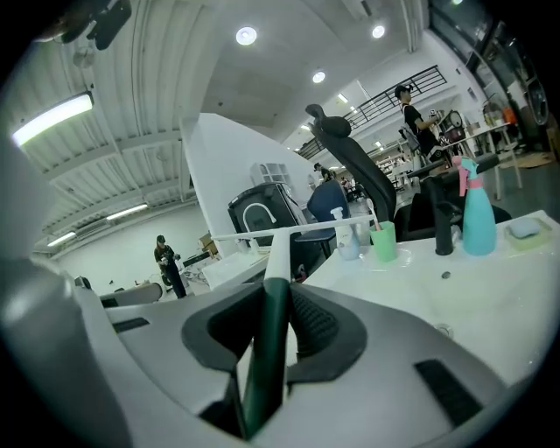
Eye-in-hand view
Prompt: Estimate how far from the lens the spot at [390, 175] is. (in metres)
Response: About 3.36 m.

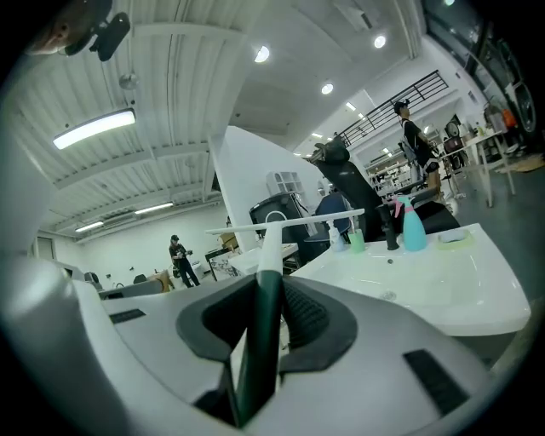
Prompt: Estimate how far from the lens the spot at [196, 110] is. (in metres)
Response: About 1.38 m.

